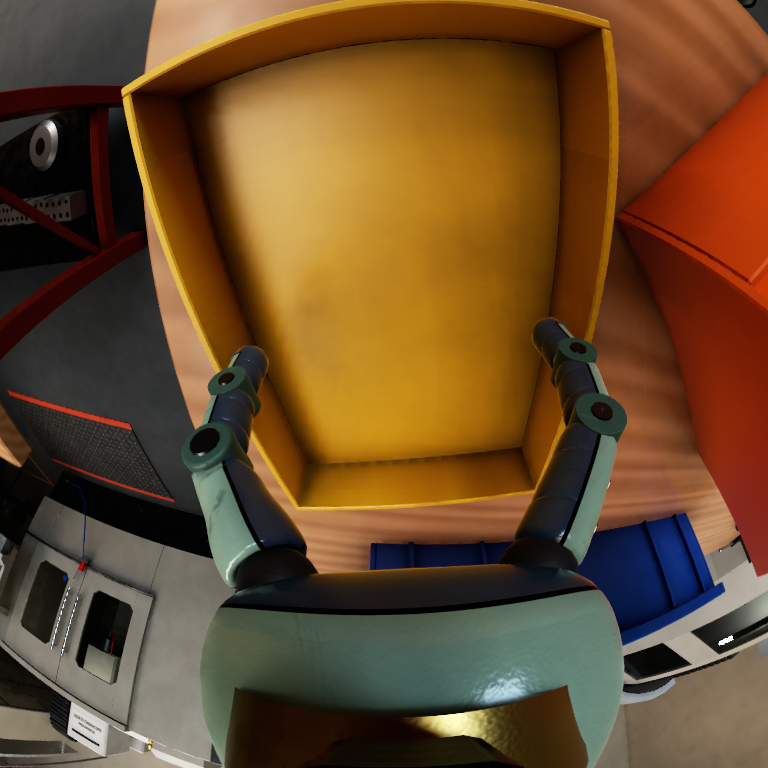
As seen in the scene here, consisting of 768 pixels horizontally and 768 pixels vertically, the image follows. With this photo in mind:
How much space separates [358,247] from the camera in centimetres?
9.9

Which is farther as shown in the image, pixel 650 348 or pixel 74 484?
pixel 74 484

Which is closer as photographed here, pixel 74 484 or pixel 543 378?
pixel 543 378

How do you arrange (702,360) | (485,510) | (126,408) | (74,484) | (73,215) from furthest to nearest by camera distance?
(74,484)
(126,408)
(73,215)
(485,510)
(702,360)

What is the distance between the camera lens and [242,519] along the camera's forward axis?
0.045 metres

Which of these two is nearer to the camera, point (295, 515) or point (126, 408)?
point (295, 515)

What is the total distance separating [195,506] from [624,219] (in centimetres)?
274.7

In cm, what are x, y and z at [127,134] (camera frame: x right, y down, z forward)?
(-86.3, -84.0, 64.4)

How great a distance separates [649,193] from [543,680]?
0.446ft

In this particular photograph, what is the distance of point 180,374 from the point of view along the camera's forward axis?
0.137 m

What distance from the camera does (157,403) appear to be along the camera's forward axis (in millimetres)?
1433

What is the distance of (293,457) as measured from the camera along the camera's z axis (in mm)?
152

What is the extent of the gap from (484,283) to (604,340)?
6.6 cm

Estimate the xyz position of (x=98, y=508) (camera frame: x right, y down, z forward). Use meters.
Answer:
(-2.477, 1.080, 1.974)

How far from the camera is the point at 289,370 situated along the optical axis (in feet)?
0.430

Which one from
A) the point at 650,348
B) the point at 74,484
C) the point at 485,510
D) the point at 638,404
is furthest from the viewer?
the point at 74,484

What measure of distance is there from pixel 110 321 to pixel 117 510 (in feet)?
6.344

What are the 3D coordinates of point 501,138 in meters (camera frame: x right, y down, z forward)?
(0.034, -0.072, 0.074)

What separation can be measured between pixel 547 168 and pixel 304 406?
0.132 meters

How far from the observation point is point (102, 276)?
38.42 inches

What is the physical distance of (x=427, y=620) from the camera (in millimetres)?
26

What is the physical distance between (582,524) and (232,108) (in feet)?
0.426

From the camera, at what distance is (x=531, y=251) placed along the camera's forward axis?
0.319 ft
